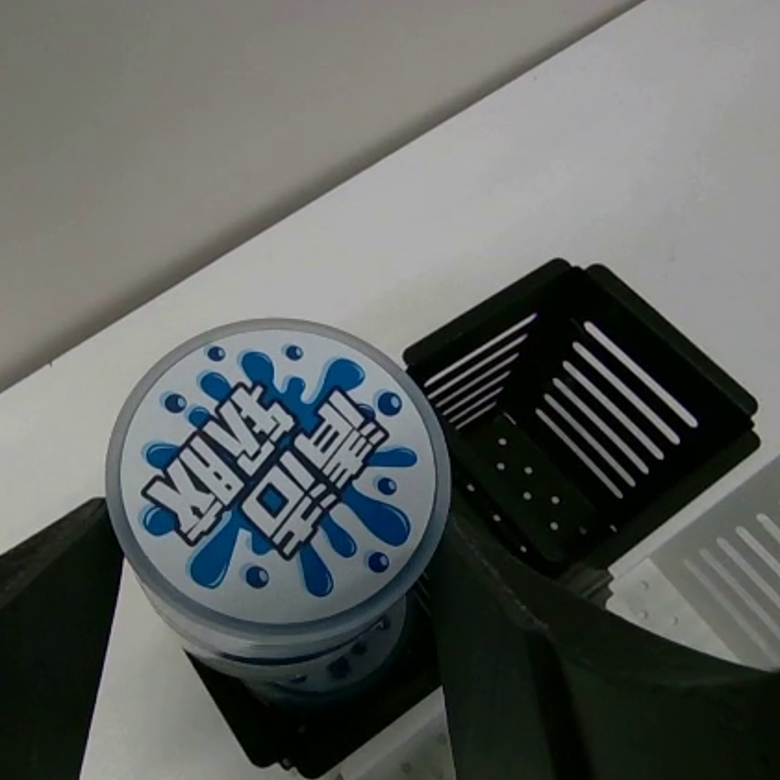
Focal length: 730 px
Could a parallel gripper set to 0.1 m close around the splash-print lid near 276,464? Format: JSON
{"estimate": true}

